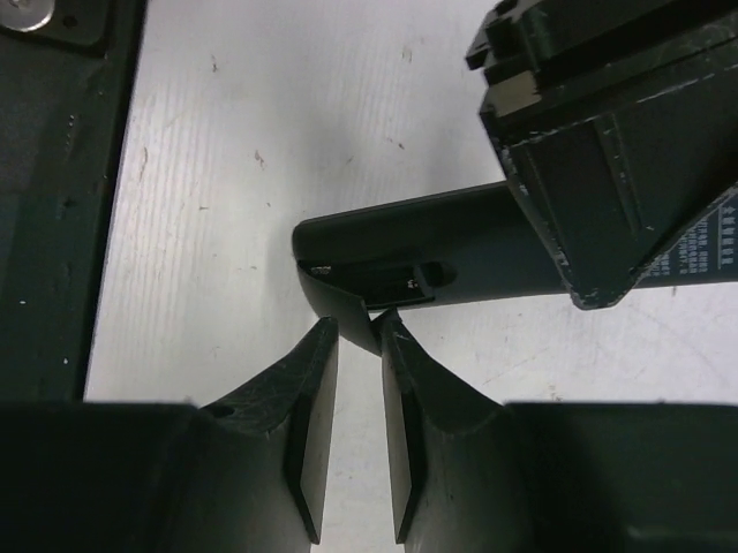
(1) i need the depth for the spot at (627, 441)
Use centimeters. Answer in a sentence.
Solution: Relative to the camera, the spot at (627, 441) sits at a depth of 3.3 cm.
(2) Depth reading at the spot at (255, 133)? Use centimeters. Answer in a sentence.
Solution: The distance from the camera to the spot at (255, 133) is 24.1 cm.
(3) Compared with the spot at (254, 380), is the spot at (664, 335) closer to the camera? Return a boolean.
Solution: false
(4) the depth at the spot at (685, 361)? Use centimeters. Answer in a sentence.
Solution: The picture puts the spot at (685, 361) at a depth of 30.4 cm.
(5) How far is the spot at (664, 335) located from the spot at (277, 47)? Use centimeters. Answer in a sentence.
Solution: A string stretched from the spot at (664, 335) to the spot at (277, 47) would measure 30.1 cm.
(6) How far is the spot at (277, 47) from me, looking through this camera? Use centimeters. Answer in a sentence.
Solution: From where the picture was taken, the spot at (277, 47) is about 24.3 cm away.
